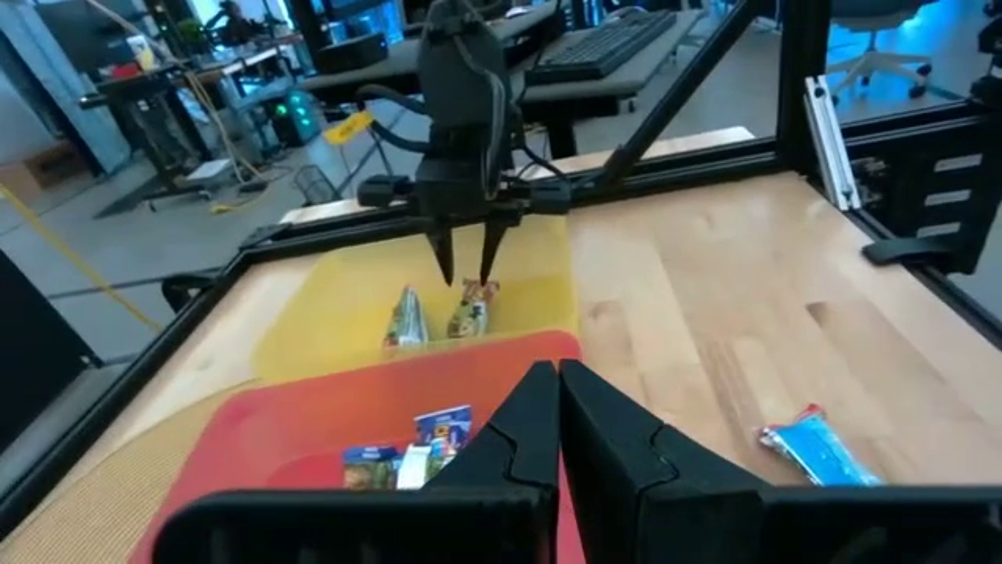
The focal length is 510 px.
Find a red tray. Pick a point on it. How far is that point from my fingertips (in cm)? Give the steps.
Where the fingertips would meet: pixel (552, 376), depth ≈ 11.0 cm
Red tray: pixel (284, 428), depth ≈ 36.6 cm
Ahead = object depth − fingertip depth = 36.6 − 11.0 = 25.6 cm
Right of the fingertips ≈ -17.0 cm
Down from the fingertips ≈ 8.3 cm
Distance = √(ahead² + right² + down²) = √(25.6² + (-17.0)² + 8.3²) = 31.8 cm
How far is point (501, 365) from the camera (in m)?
0.35
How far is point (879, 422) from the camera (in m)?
0.31
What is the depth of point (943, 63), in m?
3.01
